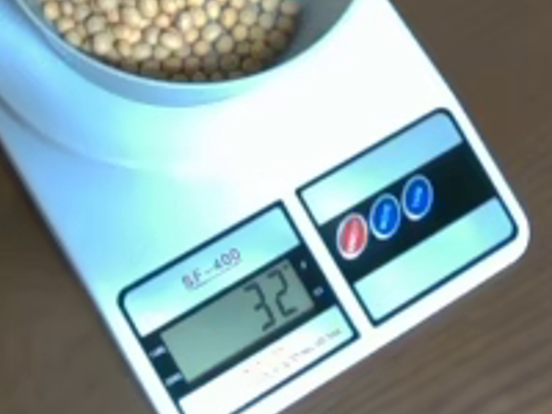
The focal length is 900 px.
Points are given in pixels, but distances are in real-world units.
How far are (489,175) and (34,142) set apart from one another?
166 millimetres

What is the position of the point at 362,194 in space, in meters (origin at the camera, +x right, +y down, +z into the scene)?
(0.030, -0.004, 0.326)

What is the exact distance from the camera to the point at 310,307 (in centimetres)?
31.5

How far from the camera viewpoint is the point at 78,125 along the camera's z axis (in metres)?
0.29

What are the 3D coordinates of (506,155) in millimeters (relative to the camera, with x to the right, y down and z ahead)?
(89, -20, 364)

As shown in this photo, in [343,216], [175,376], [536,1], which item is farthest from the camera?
[536,1]

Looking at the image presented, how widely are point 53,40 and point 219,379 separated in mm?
125

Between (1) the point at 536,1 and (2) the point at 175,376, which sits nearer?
(2) the point at 175,376

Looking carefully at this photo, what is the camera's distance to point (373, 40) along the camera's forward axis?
33.9 centimetres

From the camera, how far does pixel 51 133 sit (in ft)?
0.96

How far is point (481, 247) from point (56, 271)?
154 mm

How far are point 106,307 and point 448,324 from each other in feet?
0.42

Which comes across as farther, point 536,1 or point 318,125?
point 536,1

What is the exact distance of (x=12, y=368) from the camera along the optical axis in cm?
30.4

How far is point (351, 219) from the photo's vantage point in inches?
12.74

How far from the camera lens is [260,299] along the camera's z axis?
0.31 meters

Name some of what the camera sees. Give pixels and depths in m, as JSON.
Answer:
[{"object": "scale", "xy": [230, 131], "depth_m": 0.314}, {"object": "display", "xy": [238, 302], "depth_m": 0.308}]

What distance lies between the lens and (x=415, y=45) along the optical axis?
34.3 centimetres
